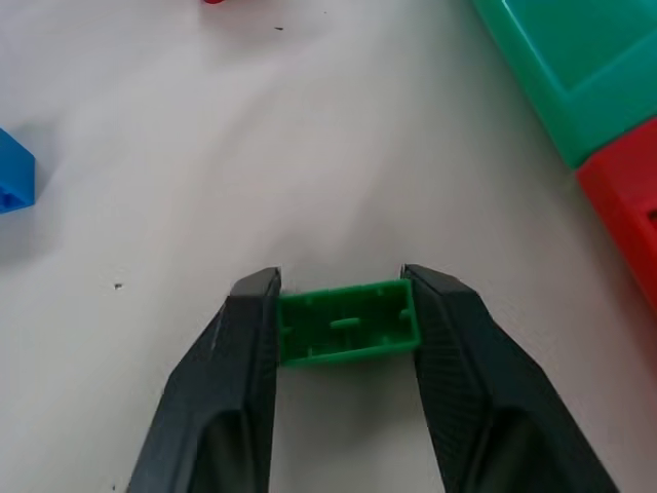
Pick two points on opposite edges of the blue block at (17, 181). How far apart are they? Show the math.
True size ≈ 1.9 cm
Edges: (17, 143), (17, 209)
Apparent size = 209 − 143 = 66 px
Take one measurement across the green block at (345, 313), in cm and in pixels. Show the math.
True size ≈ 1.5 cm
Edges: (342, 288), (351, 359)
Apparent size = √((351 − 342)² + (359 − 288)²) = 72 px
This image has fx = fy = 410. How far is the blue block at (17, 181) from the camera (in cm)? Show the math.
Distance from the camera = focal length × true size ÷ apparent size = 410 × 1.9 ÷ 66 = 11.8 cm
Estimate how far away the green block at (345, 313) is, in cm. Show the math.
Distance from the camera = focal length × true size ÷ apparent size = 410 × 1.5 ÷ 72 = 8.5 cm
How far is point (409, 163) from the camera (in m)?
0.117
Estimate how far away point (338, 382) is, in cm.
9.2
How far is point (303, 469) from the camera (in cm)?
8.4
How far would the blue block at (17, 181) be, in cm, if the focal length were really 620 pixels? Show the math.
Distance from the camera = focal length × true size ÷ apparent size = 620 × 1.9 ÷ 66 = 17.8 cm
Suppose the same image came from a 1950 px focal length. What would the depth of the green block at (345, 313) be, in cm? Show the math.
Distance from the camera = focal length × true size ÷ apparent size = 1950 × 1.5 ÷ 72 = 40.6 cm
